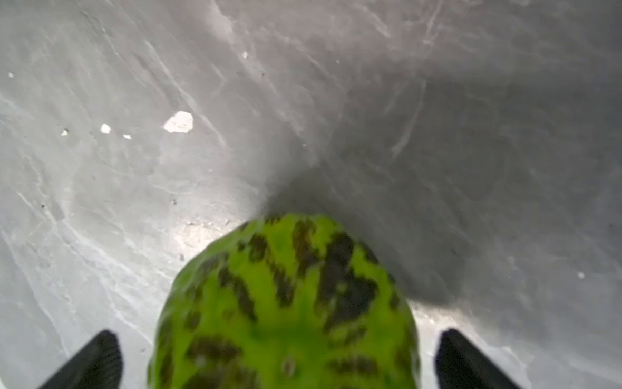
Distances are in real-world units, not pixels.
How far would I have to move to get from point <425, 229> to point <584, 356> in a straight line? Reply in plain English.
The Euclidean distance from point <425, 229> to point <584, 356> measures 6.4 centimeters.
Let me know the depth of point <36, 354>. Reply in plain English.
Point <36, 354> has a depth from the camera of 17.3 centimeters.
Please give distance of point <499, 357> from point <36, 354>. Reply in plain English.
Measured in 3D, the distance from point <499, 357> to point <36, 354> is 20.8 centimeters.
